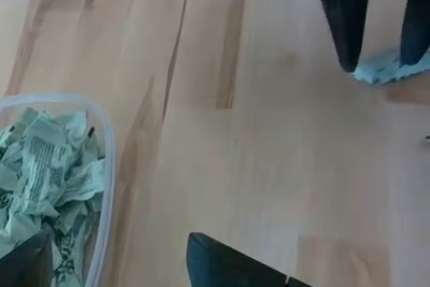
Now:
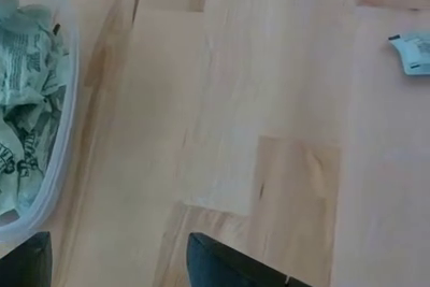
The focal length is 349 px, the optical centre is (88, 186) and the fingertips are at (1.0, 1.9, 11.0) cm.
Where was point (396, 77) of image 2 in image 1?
out of view
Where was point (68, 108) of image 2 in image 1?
[106, 211]
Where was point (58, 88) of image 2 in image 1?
[94, 194]
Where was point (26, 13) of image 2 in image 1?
[57, 122]
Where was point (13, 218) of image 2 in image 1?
out of view
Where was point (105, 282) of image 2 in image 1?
out of view
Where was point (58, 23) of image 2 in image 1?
[92, 126]
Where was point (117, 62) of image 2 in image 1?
[149, 157]
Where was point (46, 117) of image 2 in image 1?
[82, 219]
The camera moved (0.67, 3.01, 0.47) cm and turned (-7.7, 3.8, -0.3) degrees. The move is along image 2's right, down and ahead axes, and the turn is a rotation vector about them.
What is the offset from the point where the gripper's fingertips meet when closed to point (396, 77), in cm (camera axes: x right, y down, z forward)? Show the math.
In image 1: out of view, so can't triangulate
Depth ≈ 19.4 cm
Right of the camera ≈ 17.3 cm
Down from the camera ≈ -6.2 cm
From the fingertips = (right, down, depth) − fingertips = (17.3, -6.2, 19.4) − (1.0, 1.9, 11.0) = (16.3, -8.1, 8.4) cm
If I closed now, would that point be between the fingertips? no
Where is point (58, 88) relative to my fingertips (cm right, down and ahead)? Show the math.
In image 1: (94, 194)
Lens distortion: small
With the camera's turn undone = (94, 194) rotated by (7.7, -3.8, 0.3) degrees = (71, 147)
Shift in y = 147 − 88 = 59 px
Pixels from centre = 147 − 186 = -39 px
Depth = (focal length × move down − pixels from centre × move ahead) / shift = (349 × 3.01 − (-39) × 0.47) / 59 = (1050.49 − (-18.33)) / 59 = 1068.82 / 59 = 18.1 cm
Right of the camera = (x − centre x) × depth / focal length = (58 − 88) × 18.1 / 349 = -1.6 cm
Down from the camera = (y − centre y) × depth / focal length = (88 − 186) × 18.1 / 349 = -5.1 cm
From the fingertips = (right, down, depth) − fingertips = (-1.6, -5.1, 18.1) − (1.0, 1.9, 11.0) = (-2.6, -7.0, 7.1) cm
If I closed now, would that point be between the fingertips? no
